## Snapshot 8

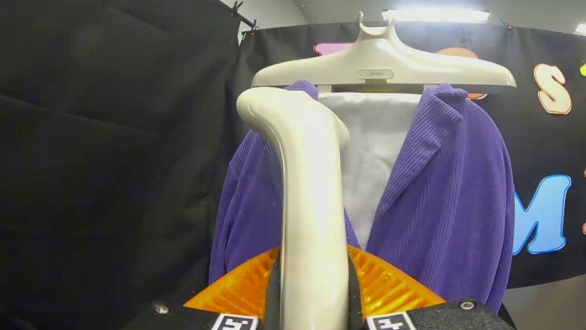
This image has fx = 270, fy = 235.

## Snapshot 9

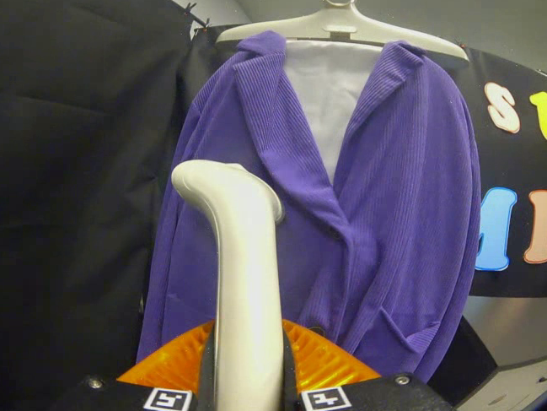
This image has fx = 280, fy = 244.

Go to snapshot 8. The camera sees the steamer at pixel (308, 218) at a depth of 12 centimetres.
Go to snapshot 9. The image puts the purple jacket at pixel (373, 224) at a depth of 25 centimetres.
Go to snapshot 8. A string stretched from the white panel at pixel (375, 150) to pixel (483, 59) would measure 86 centimetres.
